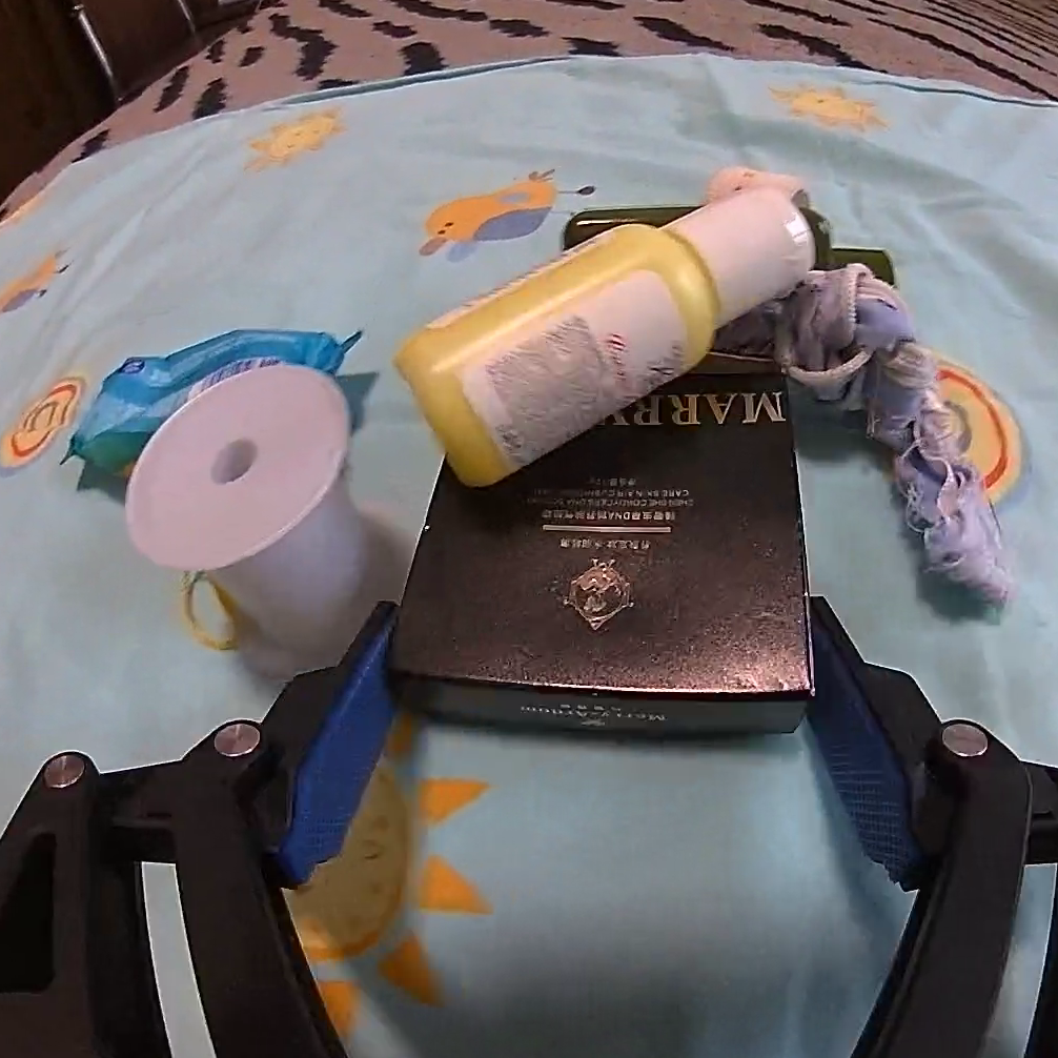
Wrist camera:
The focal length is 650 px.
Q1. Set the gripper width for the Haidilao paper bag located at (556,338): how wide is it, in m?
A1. no Haidilao paper bag in this image

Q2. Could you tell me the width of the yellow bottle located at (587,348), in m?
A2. 0.029

